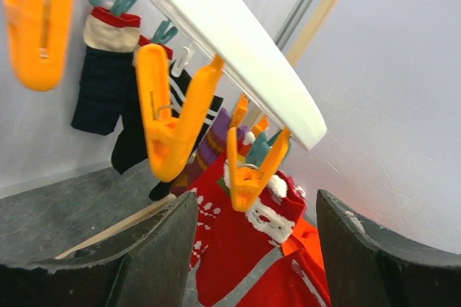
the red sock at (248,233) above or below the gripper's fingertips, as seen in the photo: Below.
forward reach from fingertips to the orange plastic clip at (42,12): 2.4 centimeters.
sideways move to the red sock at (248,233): 1.1 centimeters left.
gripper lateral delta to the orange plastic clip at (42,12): 7.5 centimeters left.
